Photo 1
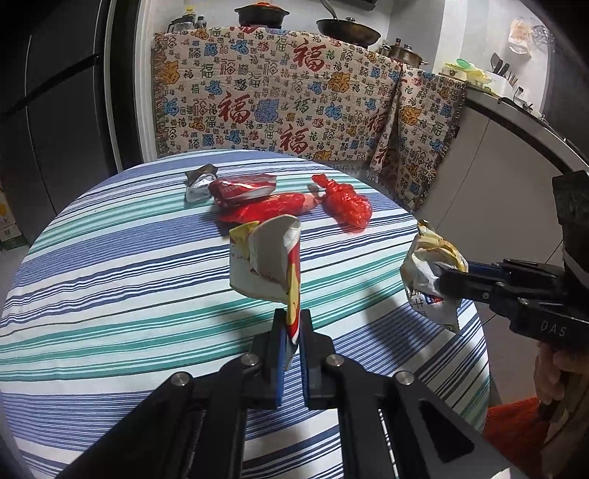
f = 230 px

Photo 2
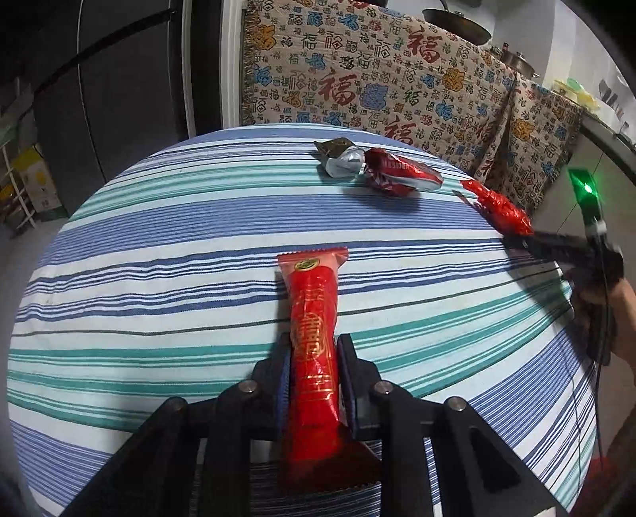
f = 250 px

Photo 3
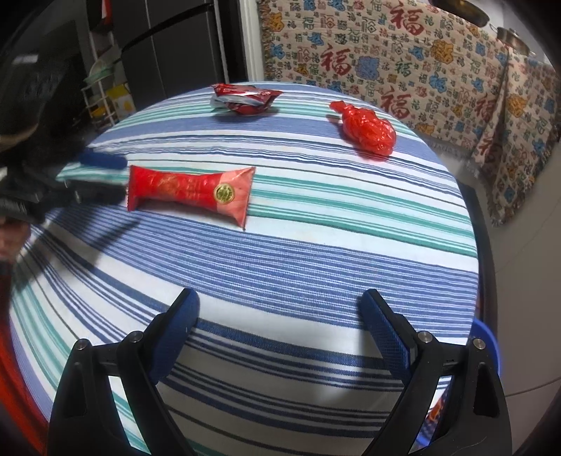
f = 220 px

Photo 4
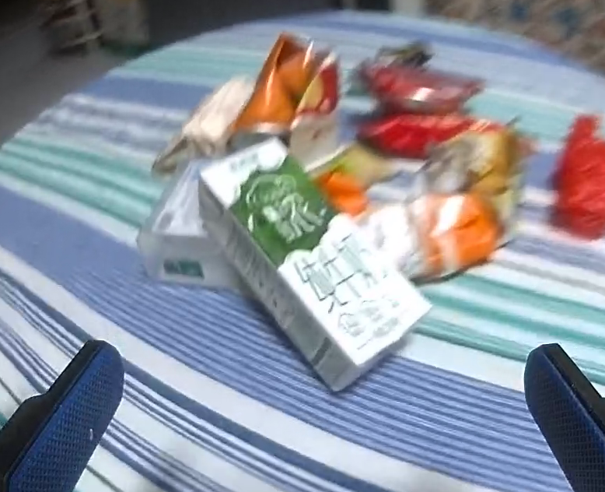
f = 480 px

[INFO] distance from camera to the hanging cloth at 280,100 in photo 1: 27.4 inches
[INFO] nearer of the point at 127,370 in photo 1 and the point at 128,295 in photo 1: the point at 127,370 in photo 1
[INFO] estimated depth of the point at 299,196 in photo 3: 6.6 inches
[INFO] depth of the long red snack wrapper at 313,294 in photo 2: 4.9 inches
